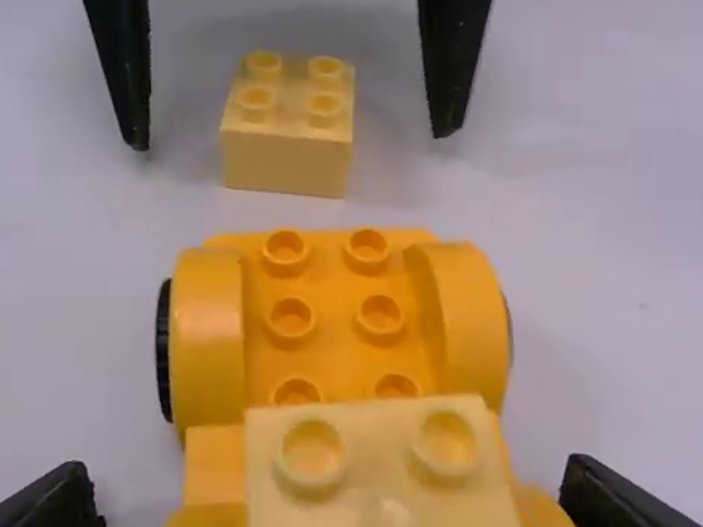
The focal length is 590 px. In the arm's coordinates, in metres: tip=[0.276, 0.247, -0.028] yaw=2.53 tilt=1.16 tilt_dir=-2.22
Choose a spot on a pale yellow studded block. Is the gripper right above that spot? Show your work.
Pale yellow studded block: pixel (387, 511)
Spot straight below the gripper: (328, 491)
Gap right in the image ≈ 0.004 m
Gap up in the image ≈ -0.012 m
Image right, in the arm's axes = (cos(yaw), sin(yaw)) = (cos(2.53), sin(2.53)) = (-0.819, 0.574)
Image up, in the arm's axes = (-sin(yaw), cos(yaw)) = (-0.574, -0.819)
Move = gap right * image right + gap up * image up = 0.004 * (-0.819, 0.574) + (-0.012) * (-0.574, -0.819) = (0.004, 0.012) m
New position = tip + move = (0.276, 0.247) + (0.004, 0.012) = (0.280, 0.259) m
Distance to move = sqrt(0.004^2 + 0.012^2) = 0.013 m
Lined up (within 0.02 m)? 0.013 < 0.02, so yes
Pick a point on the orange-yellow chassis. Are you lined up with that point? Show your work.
Orange-yellow chassis: pixel (339, 306)
Spot straight below the gripper: (328, 491)
Gap right in the image ≈ 0.001 m
Gap up in the image ≈ 0.031 m
Image right, in the arm's axes = (cos(yaw), sin(yaw)) = (cos(2.53), sin(2.53)) = (-0.819, 0.574)
Image up, in the arm's axes = (-sin(yaw), cos(yaw)) = (-0.574, -0.819)
Move = gap right * image right + gap up * image up = 0.001 * (-0.819, 0.574) + 0.031 * (-0.574, -0.819) = (-0.019, -0.025) m
New position = tip + move = (0.276, 0.247) + (-0.019, -0.025) = (0.257, 0.222) m
Distance to move = sqrt((-0.019)^2 + (-0.025)^2) = 0.031 m
Lined up (within 0.02 m)? 0.031 >= 0.02, so no
